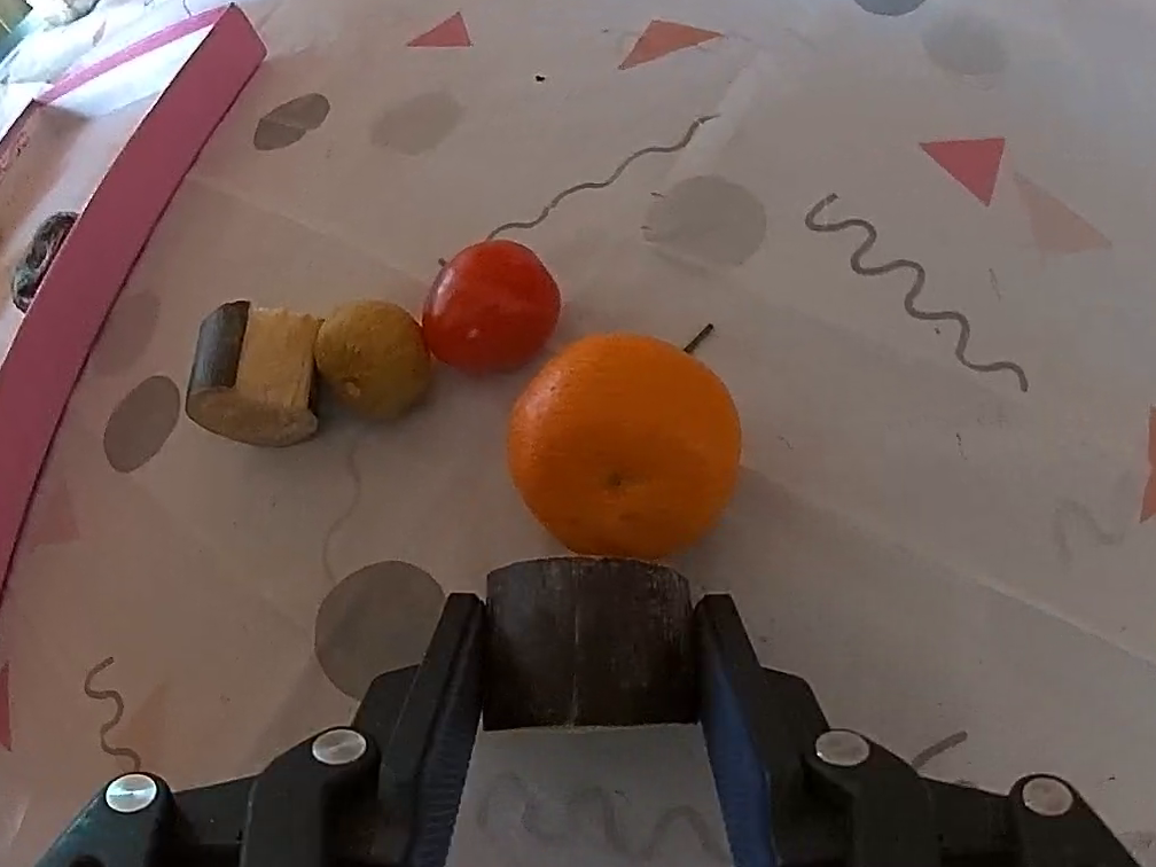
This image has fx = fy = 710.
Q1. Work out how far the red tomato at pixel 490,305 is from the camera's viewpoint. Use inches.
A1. 5.7 in

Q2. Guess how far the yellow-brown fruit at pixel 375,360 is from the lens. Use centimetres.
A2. 14.5 cm

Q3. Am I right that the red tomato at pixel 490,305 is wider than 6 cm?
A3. No

